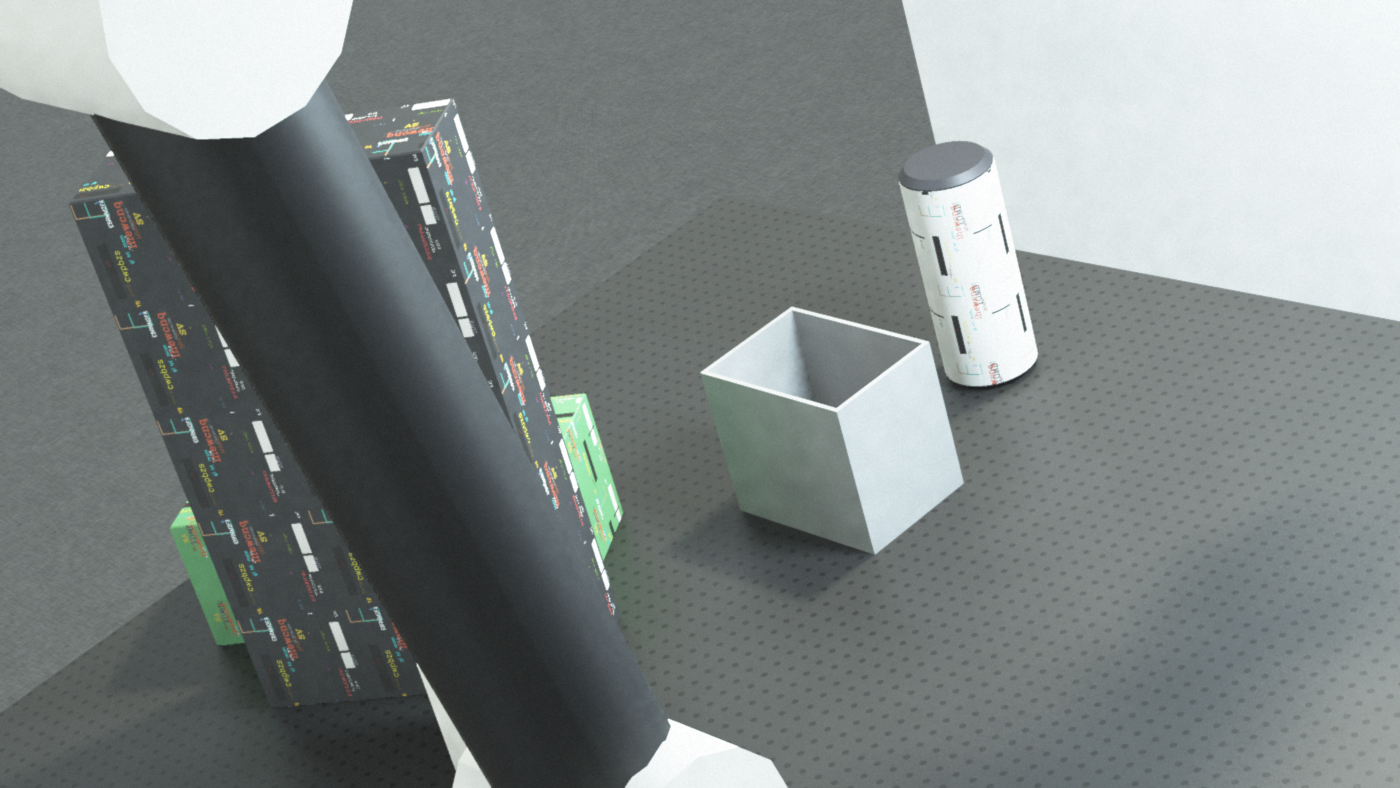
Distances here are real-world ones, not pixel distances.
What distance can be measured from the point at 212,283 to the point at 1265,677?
1.907ft

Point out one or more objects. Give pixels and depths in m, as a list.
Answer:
- can [968,264]: 1.577 m

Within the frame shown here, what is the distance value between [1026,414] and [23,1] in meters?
0.80

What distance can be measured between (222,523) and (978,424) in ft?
1.37

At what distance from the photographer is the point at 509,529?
1050mm

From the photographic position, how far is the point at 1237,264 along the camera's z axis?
1946 millimetres

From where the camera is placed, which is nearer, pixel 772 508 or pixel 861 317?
pixel 772 508

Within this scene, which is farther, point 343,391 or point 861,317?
point 861,317

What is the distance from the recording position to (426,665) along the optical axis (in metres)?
1.09

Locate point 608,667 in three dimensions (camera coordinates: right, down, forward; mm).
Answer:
(-35, 104, 1103)

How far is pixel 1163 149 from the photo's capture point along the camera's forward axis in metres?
1.94

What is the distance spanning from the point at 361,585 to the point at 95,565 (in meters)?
2.30

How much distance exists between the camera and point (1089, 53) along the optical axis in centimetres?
193.7

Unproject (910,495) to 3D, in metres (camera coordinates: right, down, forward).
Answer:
(0.110, 0.053, 1.515)

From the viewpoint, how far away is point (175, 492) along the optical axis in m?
3.80

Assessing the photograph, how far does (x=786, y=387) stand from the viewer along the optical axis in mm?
1578

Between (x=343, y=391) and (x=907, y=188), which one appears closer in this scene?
(x=343, y=391)

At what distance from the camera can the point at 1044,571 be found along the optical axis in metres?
1.45
